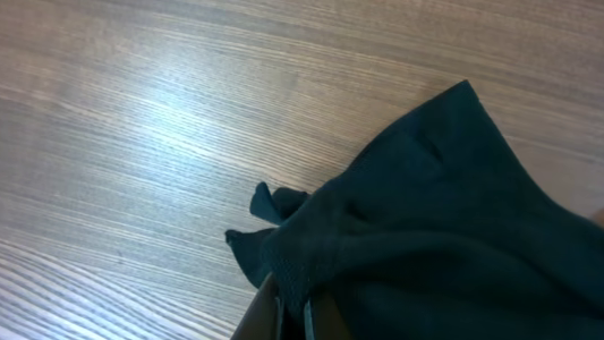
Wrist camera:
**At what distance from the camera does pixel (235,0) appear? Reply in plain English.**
About 34.0 cm.

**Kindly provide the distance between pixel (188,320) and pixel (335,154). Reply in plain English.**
Close to 18.8 cm.

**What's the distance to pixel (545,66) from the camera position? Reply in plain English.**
Somewhere near 32.8 cm.

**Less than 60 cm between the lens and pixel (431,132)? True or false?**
True.

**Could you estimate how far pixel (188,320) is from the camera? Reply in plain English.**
Close to 31.1 cm.

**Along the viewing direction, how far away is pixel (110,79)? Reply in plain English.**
It's 33.4 cm away.

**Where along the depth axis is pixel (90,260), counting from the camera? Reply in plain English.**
That's 31.8 cm.

